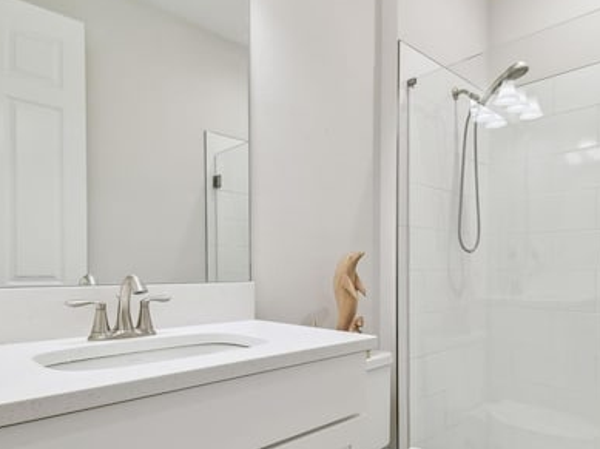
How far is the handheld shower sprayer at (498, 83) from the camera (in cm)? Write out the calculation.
Endpoints: (453, 98), (529, 66)
Actual size ≈ 35.6 cm
Size in the image = sqrt((529 - 453)^2 + (98 - 66)^2) = 82 px
Focal length ≈ 460 px
Depth = focal length * actual size / size in the image = 460 * 35.6 / 82 = 199.7 cm
